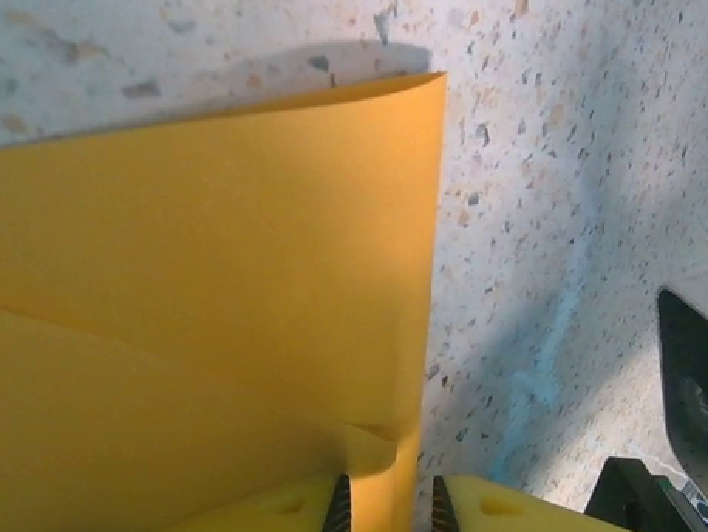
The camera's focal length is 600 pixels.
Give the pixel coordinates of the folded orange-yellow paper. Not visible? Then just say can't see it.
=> (167,300)
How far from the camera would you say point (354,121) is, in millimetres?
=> 68
